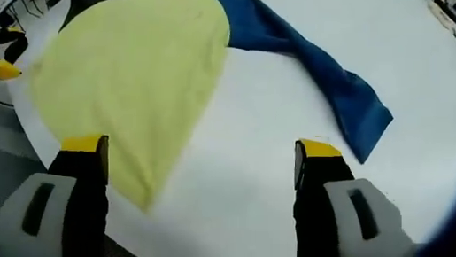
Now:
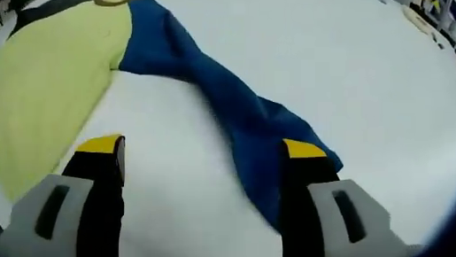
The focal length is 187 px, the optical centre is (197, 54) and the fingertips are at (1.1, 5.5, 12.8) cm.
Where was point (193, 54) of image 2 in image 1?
[295, 34]
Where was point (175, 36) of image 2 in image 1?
[272, 18]
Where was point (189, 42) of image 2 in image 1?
[285, 23]
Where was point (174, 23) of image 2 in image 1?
[264, 6]
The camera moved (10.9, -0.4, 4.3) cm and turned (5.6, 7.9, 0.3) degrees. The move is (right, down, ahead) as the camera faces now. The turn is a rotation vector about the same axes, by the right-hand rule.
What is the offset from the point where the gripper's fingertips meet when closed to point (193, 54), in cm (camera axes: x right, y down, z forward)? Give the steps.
Match in image 1: (295, 34)
Lens distortion: too large to triangulate
Estimated depth ≈ 21.2 cm
Right of the camera = (x − centre x) × depth / focal length = (193 − 197) × 21.2 / 187 = -0.5 cm
Down from the camera = (y − centre y) × depth / focal length = (54 − 54) × 21.2 / 187 = 0.0 cm
From the fingertips = (right, down, depth) − fingertips = (-0.5, 0.0, 21.2) − (1.1, 5.5, 12.8) = (-1.6, -5.5, 8.4) cm
Between the fingers? no
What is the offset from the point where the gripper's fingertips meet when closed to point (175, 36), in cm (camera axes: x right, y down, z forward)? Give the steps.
Match in image 1: (272, 18)
Lens distortion: too large to triangulate
Estimated depth ≈ 25.0 cm
Right of the camera = (x − centre x) × depth / focal length = (175 − 197) × 25.0 / 187 = -2.9 cm
Down from the camera = (y − centre y) × depth / focal length = (36 − 54) × 25.0 / 187 = -2.4 cm
From the fingertips = (right, down, depth) − fingertips = (-2.9, -2.4, 25.0) − (1.1, 5.5, 12.8) = (-4.0, -7.9, 12.2) cm
Between the fingers? no
